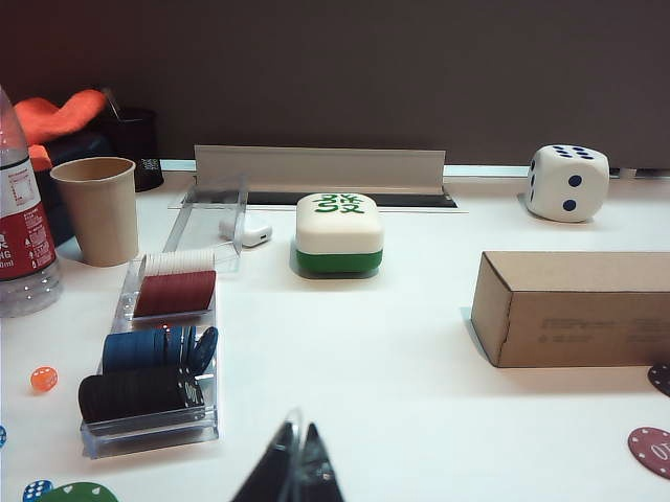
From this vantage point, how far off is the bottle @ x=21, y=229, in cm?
37.5 cm

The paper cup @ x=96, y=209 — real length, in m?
0.109 m

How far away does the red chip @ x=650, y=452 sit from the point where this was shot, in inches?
11.5 in

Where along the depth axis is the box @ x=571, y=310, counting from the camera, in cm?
34.1 cm

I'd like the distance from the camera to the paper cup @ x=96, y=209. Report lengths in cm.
44.9 cm

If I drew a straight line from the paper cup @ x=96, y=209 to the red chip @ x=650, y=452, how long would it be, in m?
0.478 m

